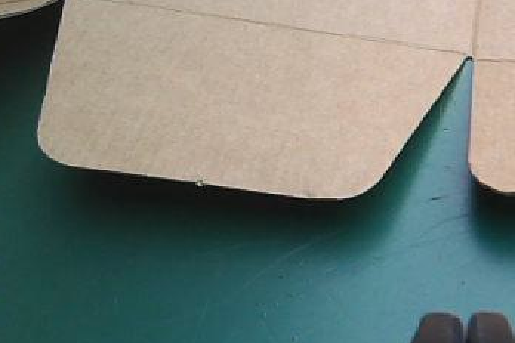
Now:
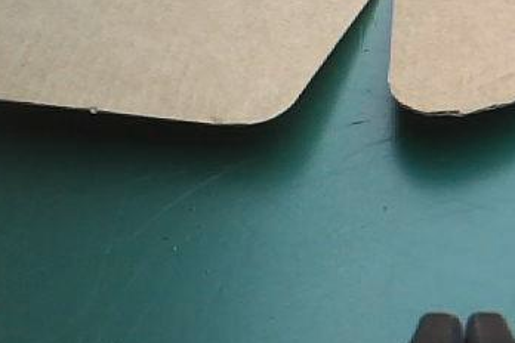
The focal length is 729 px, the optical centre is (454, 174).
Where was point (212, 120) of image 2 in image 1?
[306, 195]
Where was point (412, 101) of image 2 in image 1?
[491, 180]
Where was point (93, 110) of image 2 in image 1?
[199, 183]
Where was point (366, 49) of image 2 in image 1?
[446, 128]
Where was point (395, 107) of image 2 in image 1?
[475, 186]
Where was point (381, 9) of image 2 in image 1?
[460, 90]
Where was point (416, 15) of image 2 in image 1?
[494, 97]
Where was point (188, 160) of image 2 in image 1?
[279, 230]
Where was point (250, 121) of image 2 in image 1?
[340, 196]
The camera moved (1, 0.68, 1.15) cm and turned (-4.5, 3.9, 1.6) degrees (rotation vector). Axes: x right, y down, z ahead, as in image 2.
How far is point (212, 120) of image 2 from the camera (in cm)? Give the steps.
Same point in image 1: (306, 195)
Lens distortion: small
Corrected for the turn = (306, 195) rotated by (4.5, -3.9, -1.6) degrees = (253, 142)
Disparity in x = 253 - 212 = 41 px
Pixels from centre = 253 - 454 = -201 px
Depth = (focal length · move right - pixels from centre · move ahead) / disparity = (729 · 1 - (-201) · 1.15) / 41 = (729 - (-231.15)) / 41 = 960.15 / 41 = 23.4 cm
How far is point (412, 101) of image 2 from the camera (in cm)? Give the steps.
Same point in image 1: (491, 180)
Lens distortion: small
Corrected for the turn = (491, 180) rotated by (4.5, -3.9, -1.6) degrees = (441, 122)
Disparity in x = 441 - 412 = 29 px
Pixels from centre = 441 - 454 = -13 px
Depth = (focal length · move right - pixels from centre · move ahead) / disparity = (729 · 1 - (-13) · 1.15) / 29 = (729 - (-14.95)) / 29 = 743.95 / 29 = 25.7 cm
